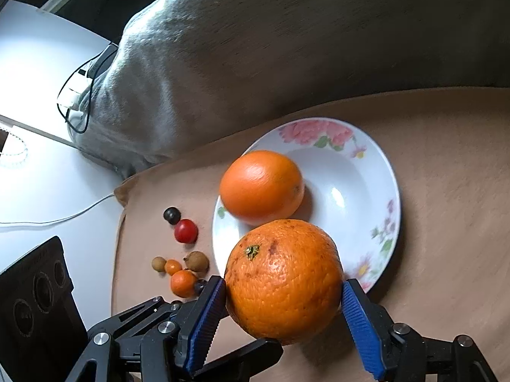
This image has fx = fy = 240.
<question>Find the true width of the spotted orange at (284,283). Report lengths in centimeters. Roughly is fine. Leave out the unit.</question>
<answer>6</answer>
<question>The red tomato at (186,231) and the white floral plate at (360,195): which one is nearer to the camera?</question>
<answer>white floral plate</answer>
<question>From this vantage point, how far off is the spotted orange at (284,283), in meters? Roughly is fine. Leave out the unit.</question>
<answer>0.10</answer>
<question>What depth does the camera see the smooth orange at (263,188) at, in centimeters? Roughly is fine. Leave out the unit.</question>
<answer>17</answer>
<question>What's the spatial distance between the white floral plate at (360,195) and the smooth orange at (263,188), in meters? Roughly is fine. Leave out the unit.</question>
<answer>0.08</answer>
